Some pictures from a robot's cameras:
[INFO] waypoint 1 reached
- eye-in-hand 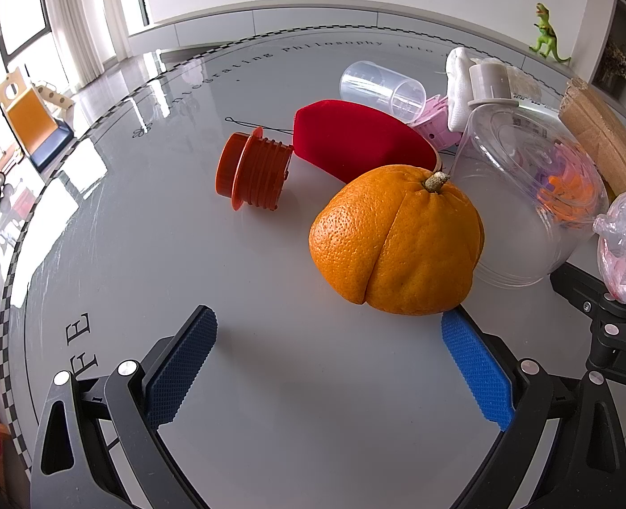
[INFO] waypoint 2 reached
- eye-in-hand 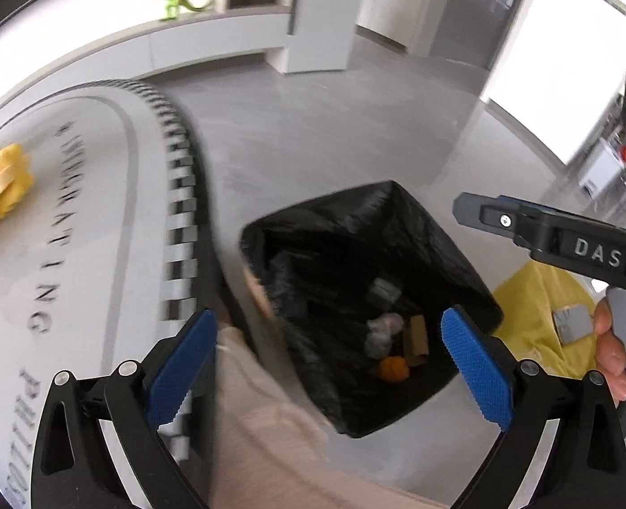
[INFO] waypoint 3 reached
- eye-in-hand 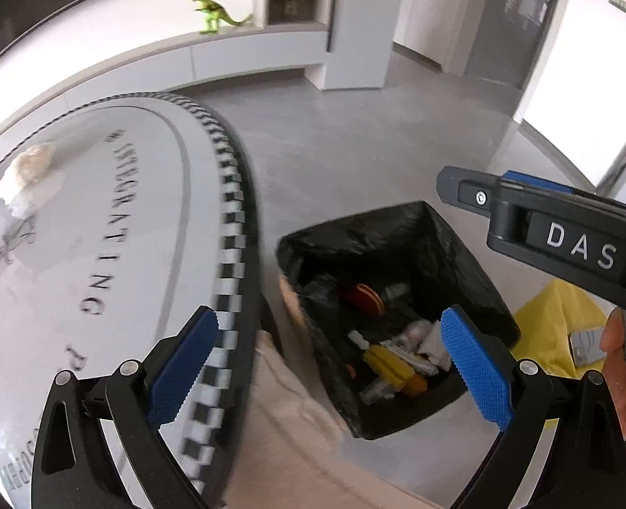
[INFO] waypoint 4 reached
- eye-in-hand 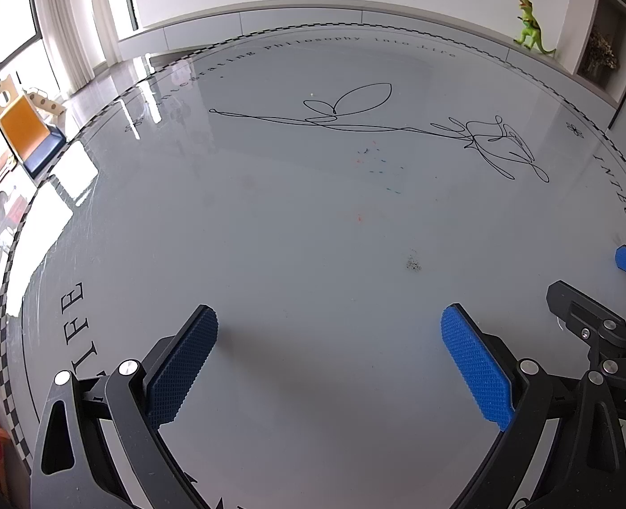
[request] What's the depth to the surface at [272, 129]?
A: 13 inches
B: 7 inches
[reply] B: 7 inches
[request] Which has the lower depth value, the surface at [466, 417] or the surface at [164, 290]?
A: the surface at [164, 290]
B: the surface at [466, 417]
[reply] B: the surface at [466, 417]
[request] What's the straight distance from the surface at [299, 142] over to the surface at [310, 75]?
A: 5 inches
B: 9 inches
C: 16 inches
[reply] A: 5 inches
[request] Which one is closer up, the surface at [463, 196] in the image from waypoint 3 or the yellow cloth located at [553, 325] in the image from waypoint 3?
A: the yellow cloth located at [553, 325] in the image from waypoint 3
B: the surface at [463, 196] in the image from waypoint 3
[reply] B: the surface at [463, 196] in the image from waypoint 3
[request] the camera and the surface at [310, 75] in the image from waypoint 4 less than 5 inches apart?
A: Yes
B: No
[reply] B: No
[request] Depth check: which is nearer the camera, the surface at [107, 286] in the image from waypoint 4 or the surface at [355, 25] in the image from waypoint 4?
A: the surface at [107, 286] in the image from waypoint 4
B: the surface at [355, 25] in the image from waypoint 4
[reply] A: the surface at [107, 286] in the image from waypoint 4
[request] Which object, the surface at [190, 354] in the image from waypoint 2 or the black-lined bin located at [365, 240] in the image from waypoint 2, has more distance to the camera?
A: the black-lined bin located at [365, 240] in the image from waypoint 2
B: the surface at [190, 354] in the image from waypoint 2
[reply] A: the black-lined bin located at [365, 240] in the image from waypoint 2
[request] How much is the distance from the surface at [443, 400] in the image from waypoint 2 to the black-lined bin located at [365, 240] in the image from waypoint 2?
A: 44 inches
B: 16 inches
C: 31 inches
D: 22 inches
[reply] B: 16 inches
